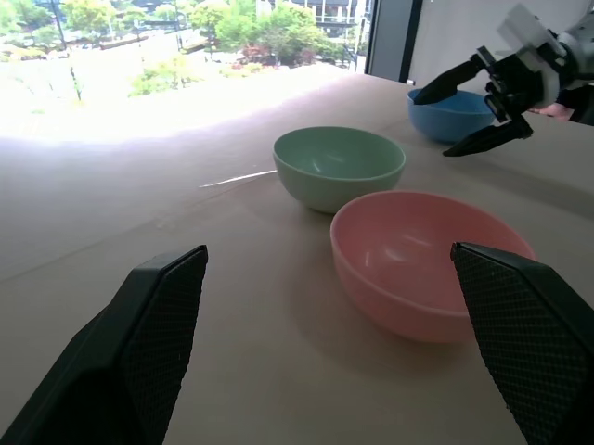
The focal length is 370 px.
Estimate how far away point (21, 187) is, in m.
0.391
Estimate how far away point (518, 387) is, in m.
0.074
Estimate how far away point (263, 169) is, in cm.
43.8
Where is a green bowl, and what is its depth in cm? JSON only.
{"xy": [329, 166], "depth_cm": 41.1}
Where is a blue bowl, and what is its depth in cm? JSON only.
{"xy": [444, 118], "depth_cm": 47.4}
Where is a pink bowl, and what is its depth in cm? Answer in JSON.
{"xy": [393, 236], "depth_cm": 30.9}
